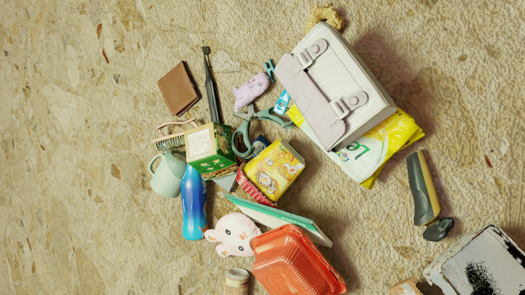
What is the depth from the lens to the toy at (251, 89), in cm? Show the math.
Edge pixels: (234, 100), (269, 77)
True size across the line of sight: about 9.8 cm
Size in pixels = sqrt((269 - 234)^2 + (100 - 77)^2) = 42 px
Focal length: about 380 px
Depth = focal length * true size / size in pixels = 380 * 9.8 / 42 = 88.7 cm
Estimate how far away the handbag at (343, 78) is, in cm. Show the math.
Edge pixels: (301, 40), (365, 133)
True size across the line of sight: about 20.7 cm
Size in pixels = sqrt((365 - 301)^2 + (133 - 40)^2) = 113 px
Depth = focal length * true size / size in pixels = 380 * 20.7 / 113 = 69.6 cm
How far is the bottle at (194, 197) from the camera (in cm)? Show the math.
Edge pixels: (191, 166), (193, 240)
True size across the line of sight: about 18.9 cm
Size in pixels = sqrt((193 - 191)^2 + (240 - 166)^2) = 74 px
Depth = focal length * true size / size in pixels = 380 * 18.9 / 74 = 97.1 cm
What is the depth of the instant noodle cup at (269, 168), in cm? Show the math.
Edge pixels: (292, 147), (249, 194)
True size across the line of sight: about 13.8 cm
Size in pixels = sqrt((292 - 249)^2 + (194 - 147)^2) = 64 px
Depth = focal length * true size / size in pixels = 380 * 13.8 / 64 = 81.9 cm
